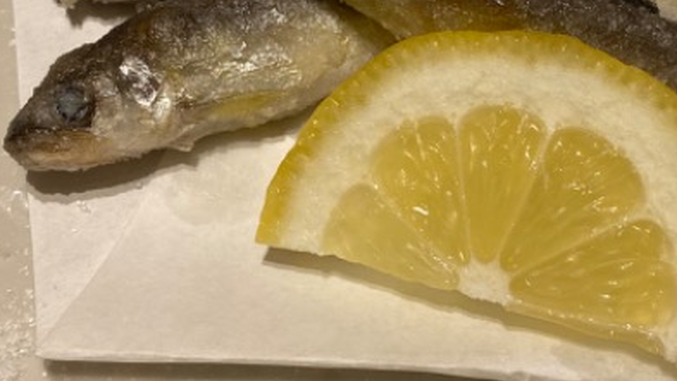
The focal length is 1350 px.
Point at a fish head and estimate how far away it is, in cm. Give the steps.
Position in the image: (86, 111)
Edge pixels: (7, 152), (157, 76)
Size in pixels = sqrt((157 - 7)^2 + (152 - 76)^2) = 168 px
Real size ≈ 2.1 cm
Depth = focal length * real size / size in pixels = 1350 * 2.1 / 168 = 16.9 cm
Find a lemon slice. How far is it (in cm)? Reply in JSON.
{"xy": [531, 193], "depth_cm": 15.9}
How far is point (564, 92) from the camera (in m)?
0.158
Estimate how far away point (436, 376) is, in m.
0.165
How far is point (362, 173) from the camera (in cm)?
16.1
